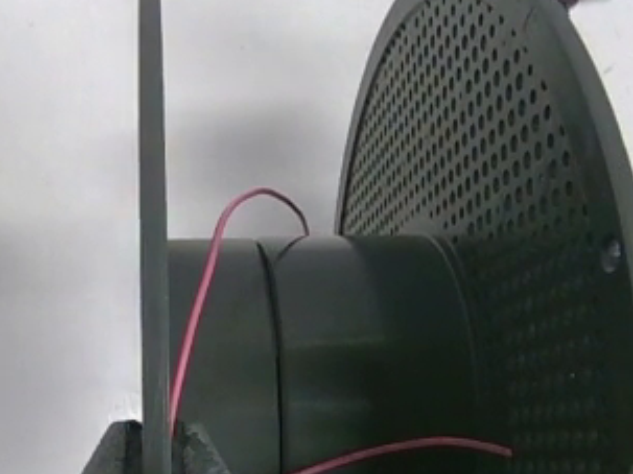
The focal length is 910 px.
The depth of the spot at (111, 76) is 46.5 cm.
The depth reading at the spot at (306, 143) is 51.2 cm.
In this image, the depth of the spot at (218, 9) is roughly 50.7 cm.
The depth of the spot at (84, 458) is 40.4 cm.
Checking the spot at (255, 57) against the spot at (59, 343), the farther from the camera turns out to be the spot at (255, 57).
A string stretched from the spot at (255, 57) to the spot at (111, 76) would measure 8.6 cm.
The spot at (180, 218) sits 46.2 cm from the camera.
